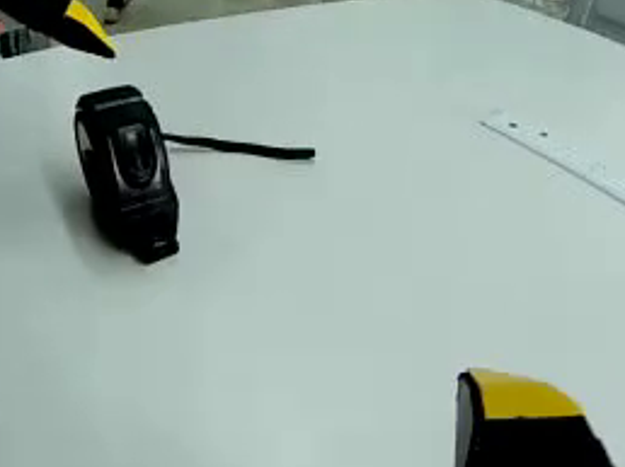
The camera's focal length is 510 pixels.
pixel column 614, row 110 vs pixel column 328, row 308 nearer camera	pixel column 328, row 308
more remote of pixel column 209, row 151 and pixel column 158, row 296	pixel column 209, row 151
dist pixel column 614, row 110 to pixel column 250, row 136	18.3 inches
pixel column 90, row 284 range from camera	11.4 inches
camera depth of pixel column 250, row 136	17.7 inches
